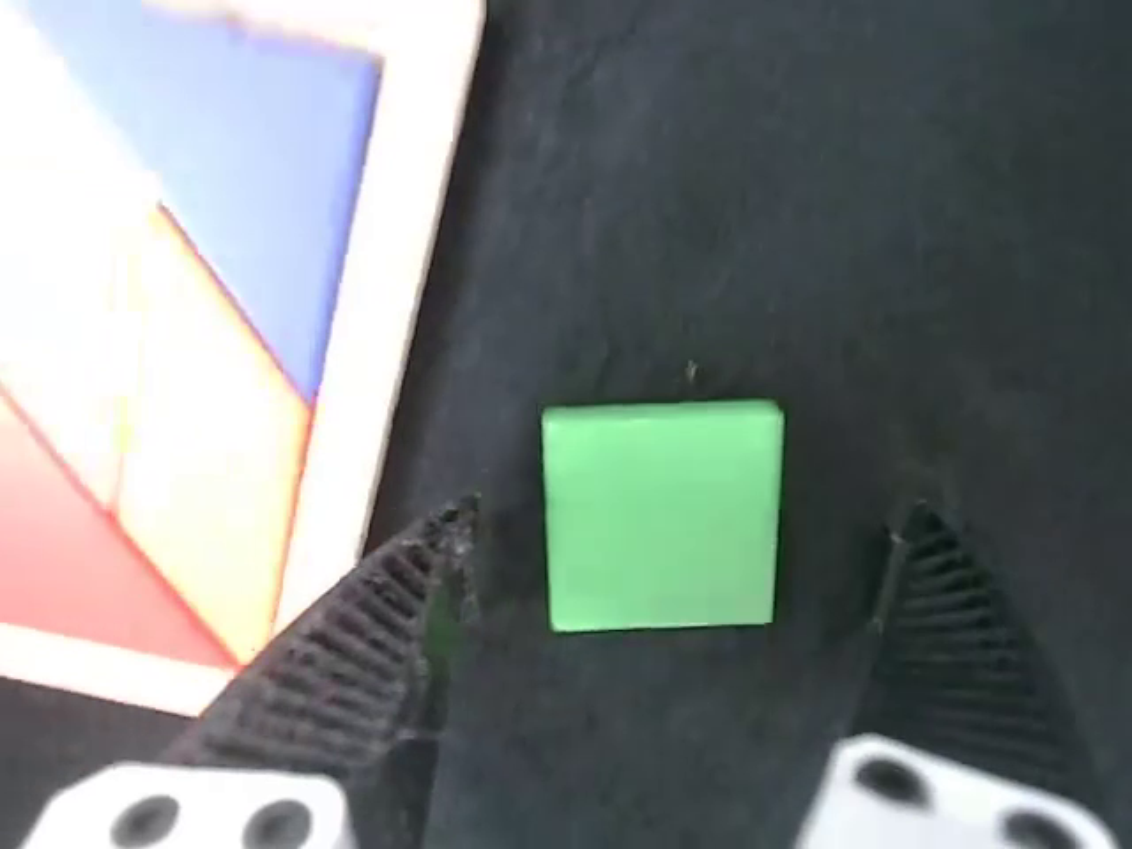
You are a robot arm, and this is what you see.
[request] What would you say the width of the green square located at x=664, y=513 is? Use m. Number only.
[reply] 0.04
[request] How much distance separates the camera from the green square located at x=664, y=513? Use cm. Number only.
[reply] 12
